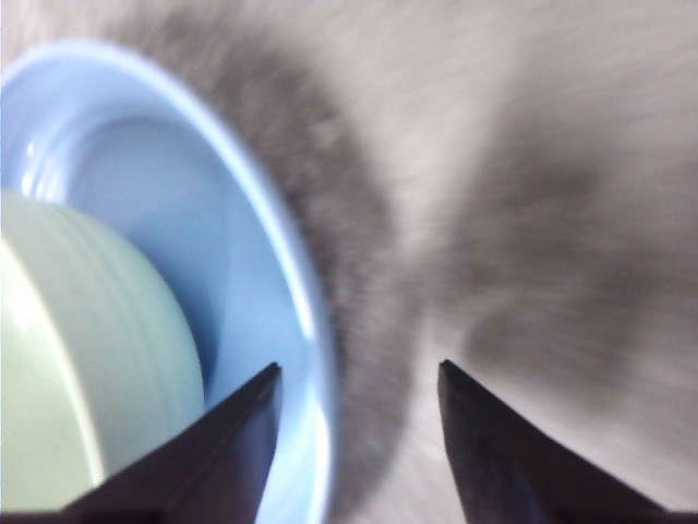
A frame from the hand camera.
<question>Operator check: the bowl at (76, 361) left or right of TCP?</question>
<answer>Left.</answer>
